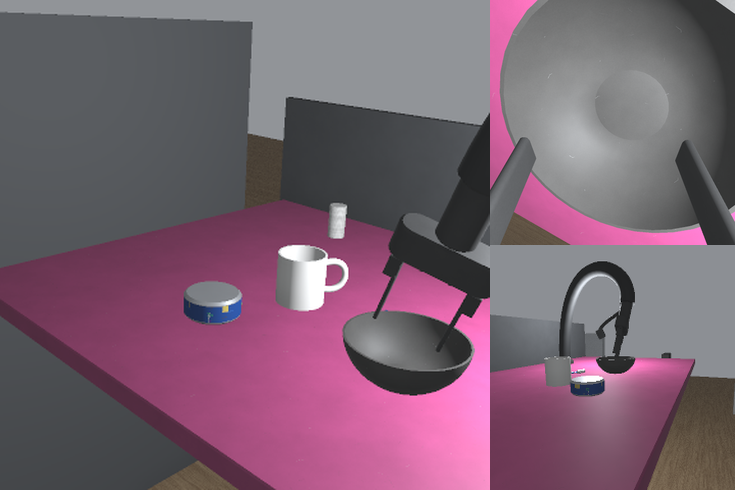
Prompt: Between the bowl near [640, 104] and pixel [520, 41], which is further from where the shot was taken?
A: the bowl near [640, 104] B: pixel [520, 41]
Response: A

Prompt: does pixel [602, 147] sit further than 8 cm away from the lens
A: No B: Yes
Response: B

Prompt: Tell me how far it is between pixel [499, 1] and the bowl near [640, 104].
A: 14.5 cm B: 27.9 cm C: 53.7 cm
Response: A

Prompt: Depth reading at pixel [499, 1]?
A: 14.1 cm B: 4.2 cm C: 25.8 cm D: 7.7 cm
Response: A

Prompt: Let me know the depth of pixel [712, 151].
A: 5.9 cm B: 11.8 cm C: 2.9 cm D: 1.5 cm
Response: B

Prompt: From this vantage point, how far off is pixel [597, 76]?
A: 30.3 cm B: 6.4 cm C: 14.0 cm D: 65.8 cm
Response: C

Prompt: Need depth of pixel [663, 196] from the camera.
A: 60.0 cm B: 13.6 cm C: 28.5 cm
Response: B

Prompt: Could you work out the distance between pixel [602, 147] and pixel [648, 91]?
A: 12.7 cm B: 45.2 cm C: 24.0 cm D: 6.7 cm
Response: D

